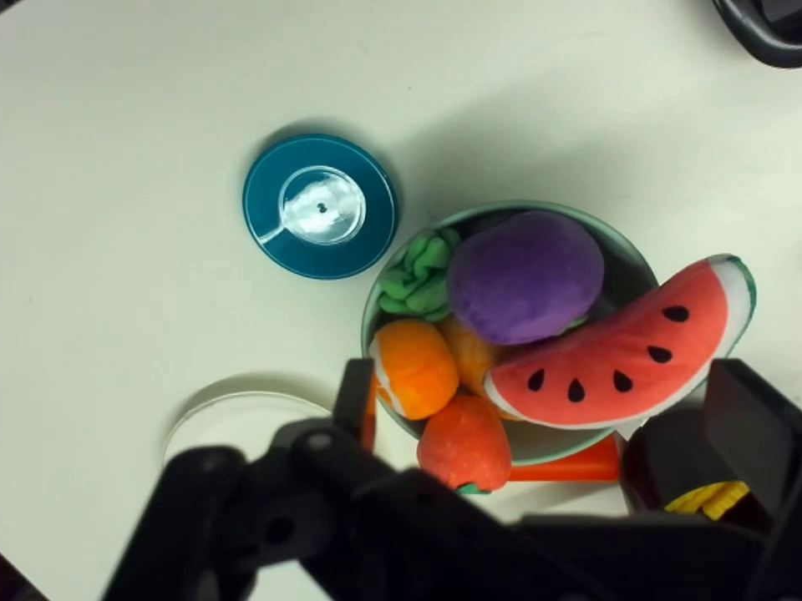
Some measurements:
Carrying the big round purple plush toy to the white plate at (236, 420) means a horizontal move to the left in the frame.
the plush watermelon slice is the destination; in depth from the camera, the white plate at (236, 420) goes closer
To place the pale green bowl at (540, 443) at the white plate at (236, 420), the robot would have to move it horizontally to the left in the image.
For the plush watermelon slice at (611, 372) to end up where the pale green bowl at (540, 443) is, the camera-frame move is 20 mm to the left, 49 mm down and 68 mm forward.
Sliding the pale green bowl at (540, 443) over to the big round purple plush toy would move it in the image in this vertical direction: up.
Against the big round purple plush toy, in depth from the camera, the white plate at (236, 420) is farther.
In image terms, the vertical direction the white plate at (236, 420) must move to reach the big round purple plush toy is up.
